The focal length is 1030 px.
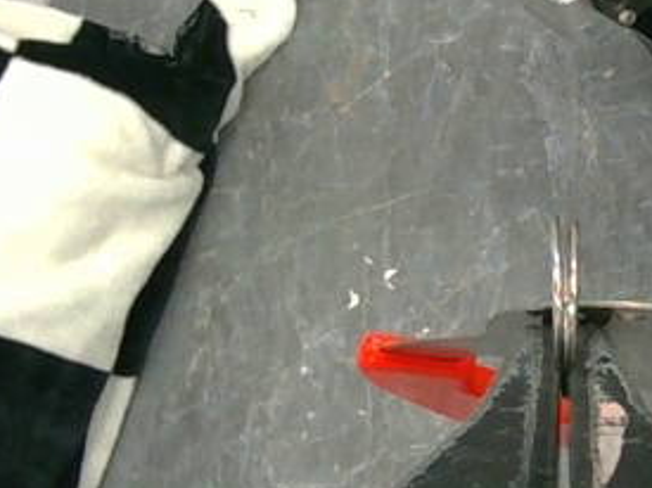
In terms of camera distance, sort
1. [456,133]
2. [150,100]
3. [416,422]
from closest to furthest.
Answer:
1. [416,422]
2. [456,133]
3. [150,100]

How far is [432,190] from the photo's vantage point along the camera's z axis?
56.5cm

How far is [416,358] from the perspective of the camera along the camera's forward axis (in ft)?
0.59

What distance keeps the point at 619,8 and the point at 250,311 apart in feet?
1.11

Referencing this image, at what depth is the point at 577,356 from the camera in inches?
5.02

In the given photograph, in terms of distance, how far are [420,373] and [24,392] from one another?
1.398 feet

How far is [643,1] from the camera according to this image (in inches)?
12.75

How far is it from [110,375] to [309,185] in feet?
0.50

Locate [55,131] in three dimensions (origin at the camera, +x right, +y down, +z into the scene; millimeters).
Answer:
(-136, -59, 582)

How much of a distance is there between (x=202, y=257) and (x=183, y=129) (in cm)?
7.7

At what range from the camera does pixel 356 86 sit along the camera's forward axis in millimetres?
627

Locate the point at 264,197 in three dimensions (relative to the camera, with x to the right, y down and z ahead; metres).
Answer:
(-0.033, -0.028, 0.637)

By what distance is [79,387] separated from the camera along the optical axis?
1.952 feet

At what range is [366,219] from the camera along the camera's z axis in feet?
1.92

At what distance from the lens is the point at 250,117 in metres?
0.67

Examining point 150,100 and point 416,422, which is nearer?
point 416,422

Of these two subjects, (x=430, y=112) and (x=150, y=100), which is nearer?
(x=430, y=112)

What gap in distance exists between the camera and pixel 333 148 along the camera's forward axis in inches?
24.38

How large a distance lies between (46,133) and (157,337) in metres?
0.14

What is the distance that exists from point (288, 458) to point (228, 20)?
0.28m

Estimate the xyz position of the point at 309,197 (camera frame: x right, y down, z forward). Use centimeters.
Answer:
(-0.7, -2.7, 61.6)

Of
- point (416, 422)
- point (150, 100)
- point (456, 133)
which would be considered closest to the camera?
point (416, 422)

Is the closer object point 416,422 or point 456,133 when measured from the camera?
point 416,422
